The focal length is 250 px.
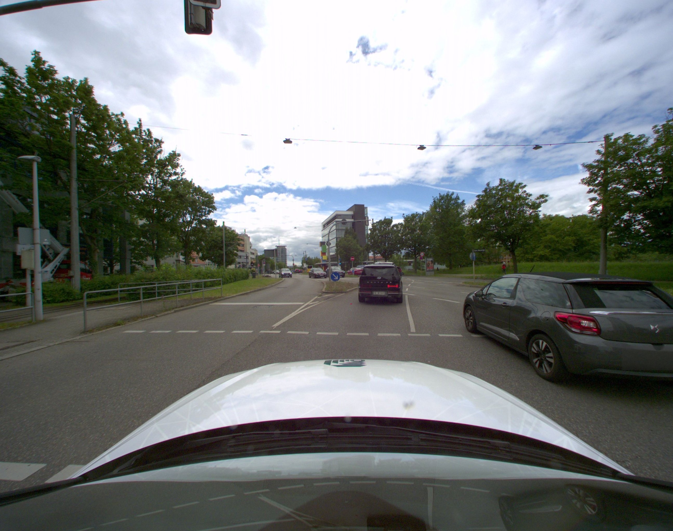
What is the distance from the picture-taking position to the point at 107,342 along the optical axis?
565 cm

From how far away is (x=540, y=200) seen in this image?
76.6ft

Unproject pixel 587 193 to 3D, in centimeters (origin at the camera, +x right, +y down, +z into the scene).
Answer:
(1822, -517, 1862)

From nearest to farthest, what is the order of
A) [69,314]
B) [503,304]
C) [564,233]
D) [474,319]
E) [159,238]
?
[503,304], [474,319], [69,314], [159,238], [564,233]

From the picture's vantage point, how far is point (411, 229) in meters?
36.3

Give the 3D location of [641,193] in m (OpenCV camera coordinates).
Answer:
(18.80, -4.36, 15.76)

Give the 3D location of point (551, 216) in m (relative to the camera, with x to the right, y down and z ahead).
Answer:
(58.98, -13.05, 70.65)

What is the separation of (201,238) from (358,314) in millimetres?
33284

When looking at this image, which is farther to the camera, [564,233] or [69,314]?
[564,233]

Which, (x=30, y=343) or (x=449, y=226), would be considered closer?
(x=30, y=343)

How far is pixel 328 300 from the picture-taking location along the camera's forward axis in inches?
475

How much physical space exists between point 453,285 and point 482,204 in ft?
33.2

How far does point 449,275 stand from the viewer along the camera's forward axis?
118ft

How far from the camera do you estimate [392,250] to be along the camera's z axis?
145 ft

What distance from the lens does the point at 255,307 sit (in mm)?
10563

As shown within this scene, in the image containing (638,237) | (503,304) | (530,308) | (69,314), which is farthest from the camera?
(638,237)

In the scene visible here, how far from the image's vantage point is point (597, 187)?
1799 centimetres

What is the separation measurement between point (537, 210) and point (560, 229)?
143 ft

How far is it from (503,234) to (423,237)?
42.2 ft

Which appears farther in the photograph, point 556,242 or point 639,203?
point 556,242

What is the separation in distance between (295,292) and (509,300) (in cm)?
1339

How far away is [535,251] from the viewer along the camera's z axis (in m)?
57.0

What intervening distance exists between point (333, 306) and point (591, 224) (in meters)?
20.9
